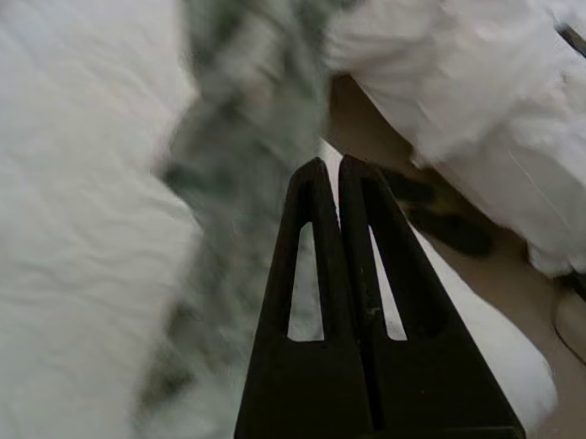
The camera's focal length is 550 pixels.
Between the point at (532, 229) and the point at (51, 400), the greater distance from the camera belongs to the point at (532, 229).
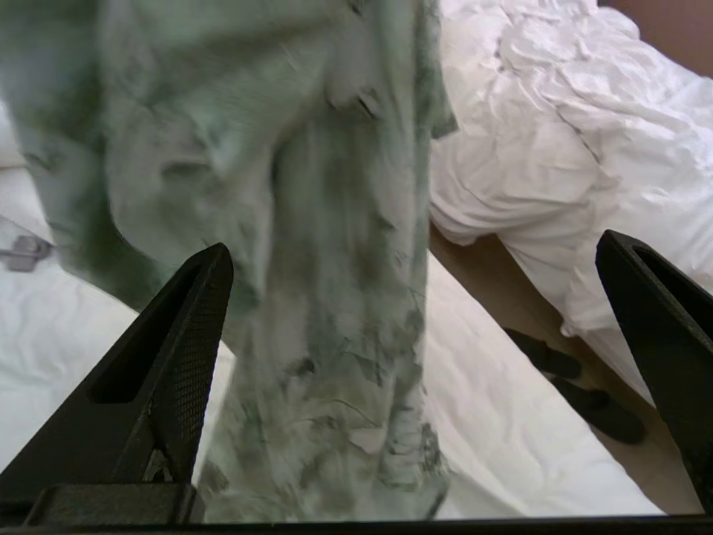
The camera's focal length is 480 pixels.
Between the point at (504, 469) and the point at (527, 200), the greater distance from the camera belongs to the point at (527, 200).
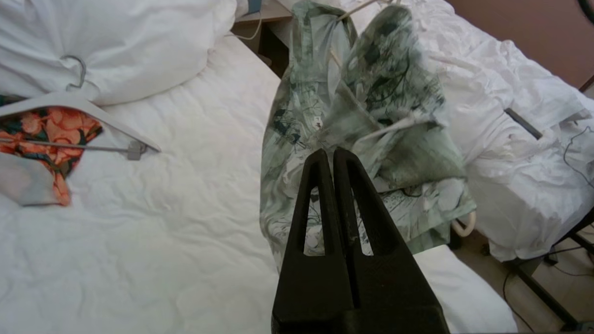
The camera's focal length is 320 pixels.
Between the point at (521, 189) and the point at (91, 303), the greater distance from the camera belongs to the point at (521, 189).
